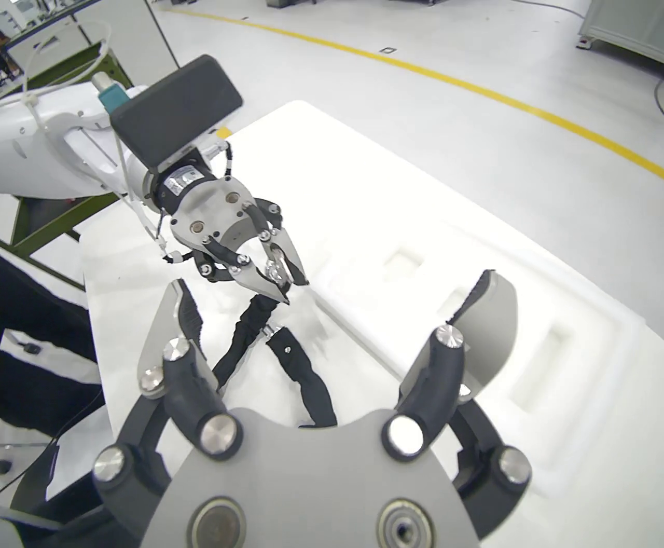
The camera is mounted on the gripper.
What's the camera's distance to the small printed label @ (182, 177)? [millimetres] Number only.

219

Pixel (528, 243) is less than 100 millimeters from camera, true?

no

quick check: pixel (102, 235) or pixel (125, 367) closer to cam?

pixel (125, 367)

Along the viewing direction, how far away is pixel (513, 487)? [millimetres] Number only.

57

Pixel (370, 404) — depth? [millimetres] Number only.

269

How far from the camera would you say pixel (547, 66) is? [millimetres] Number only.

1608

